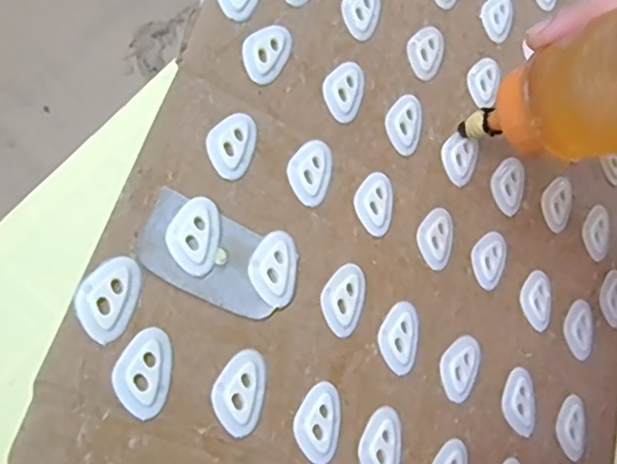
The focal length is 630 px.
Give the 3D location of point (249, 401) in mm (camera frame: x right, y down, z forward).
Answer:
(-19, 55, 208)

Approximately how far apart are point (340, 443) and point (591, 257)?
0.513 ft

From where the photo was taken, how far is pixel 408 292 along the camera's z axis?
24.7cm

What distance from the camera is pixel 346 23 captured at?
257 mm

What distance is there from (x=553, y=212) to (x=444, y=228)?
6.4 cm

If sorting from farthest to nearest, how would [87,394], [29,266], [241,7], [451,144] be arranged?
[29,266]
[451,144]
[241,7]
[87,394]

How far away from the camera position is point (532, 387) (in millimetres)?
263

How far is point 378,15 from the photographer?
263 mm

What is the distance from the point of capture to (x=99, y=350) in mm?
193

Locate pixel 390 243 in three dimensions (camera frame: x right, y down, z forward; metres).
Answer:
(0.032, 0.004, 0.248)

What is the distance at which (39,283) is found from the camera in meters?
0.340

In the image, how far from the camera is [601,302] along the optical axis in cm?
29.5

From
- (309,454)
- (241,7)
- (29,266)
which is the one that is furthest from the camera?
(29,266)

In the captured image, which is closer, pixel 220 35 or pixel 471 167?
pixel 220 35

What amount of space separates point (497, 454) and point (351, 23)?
0.598 feet

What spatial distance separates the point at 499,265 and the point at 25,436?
0.188 m

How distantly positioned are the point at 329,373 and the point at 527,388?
0.091 m

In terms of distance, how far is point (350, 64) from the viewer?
25.3 cm

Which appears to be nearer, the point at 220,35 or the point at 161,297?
the point at 161,297

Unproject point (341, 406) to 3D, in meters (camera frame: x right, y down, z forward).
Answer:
(0.012, 0.061, 0.223)

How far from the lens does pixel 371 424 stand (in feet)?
0.750

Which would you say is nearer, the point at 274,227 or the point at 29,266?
the point at 274,227

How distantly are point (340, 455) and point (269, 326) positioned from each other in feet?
0.168
